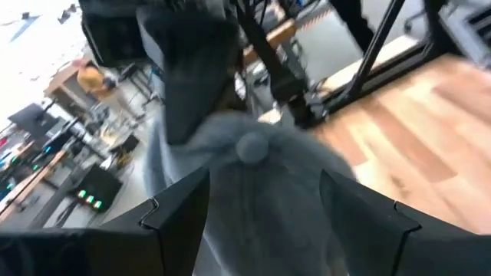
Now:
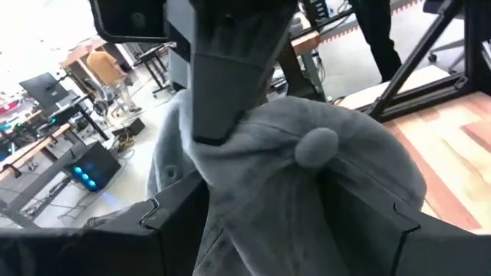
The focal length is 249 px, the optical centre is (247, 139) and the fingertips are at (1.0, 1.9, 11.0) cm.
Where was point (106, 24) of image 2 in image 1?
[101, 54]
